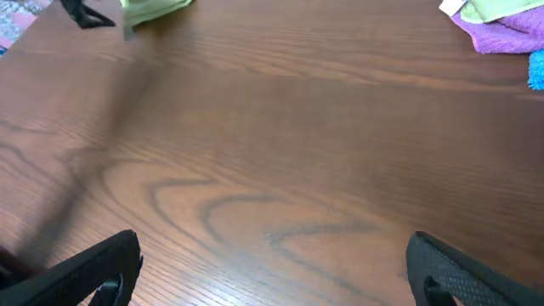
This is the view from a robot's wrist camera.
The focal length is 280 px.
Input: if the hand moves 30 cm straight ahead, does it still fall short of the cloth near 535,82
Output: no
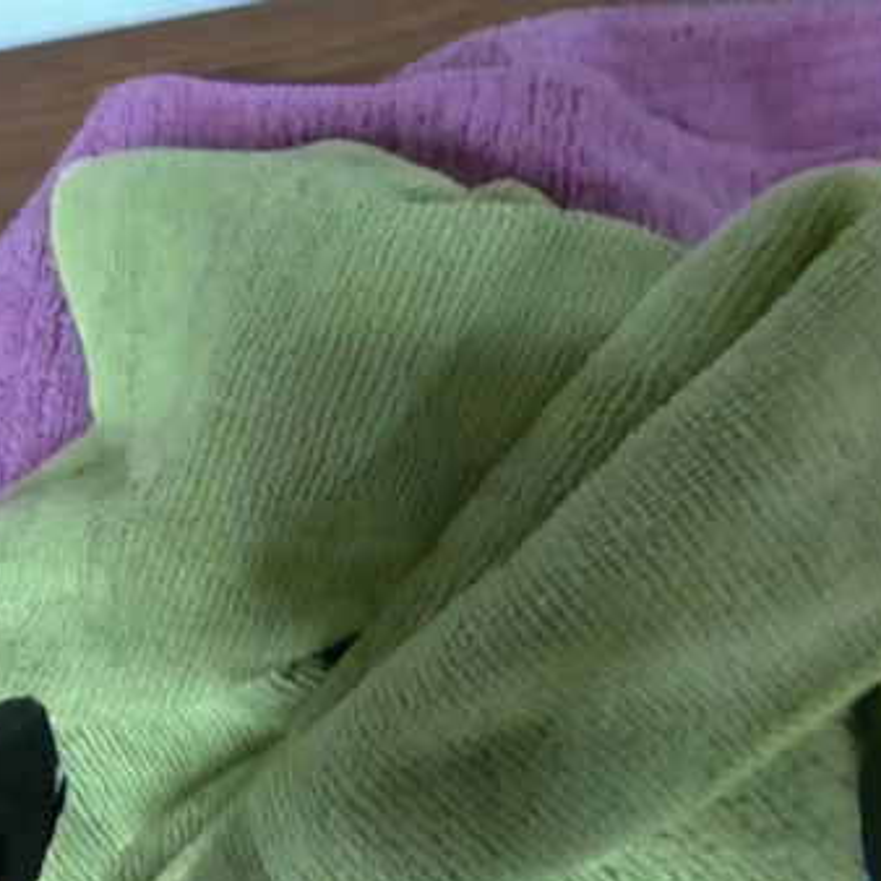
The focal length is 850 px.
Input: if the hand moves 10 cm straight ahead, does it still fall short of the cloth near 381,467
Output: no
